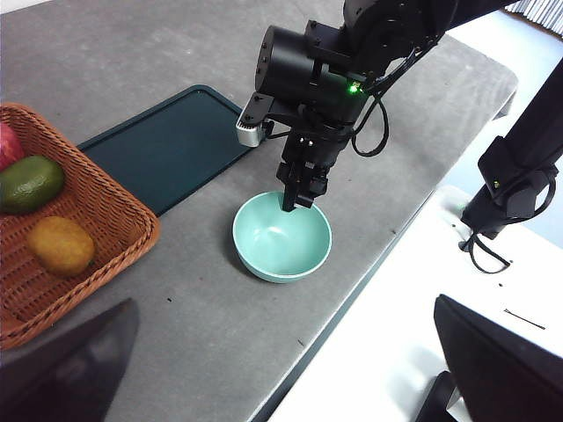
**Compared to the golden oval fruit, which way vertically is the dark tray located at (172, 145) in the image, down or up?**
up

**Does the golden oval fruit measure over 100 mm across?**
no

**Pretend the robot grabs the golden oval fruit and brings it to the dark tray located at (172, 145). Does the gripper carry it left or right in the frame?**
right

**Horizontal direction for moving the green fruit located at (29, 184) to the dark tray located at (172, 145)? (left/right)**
right

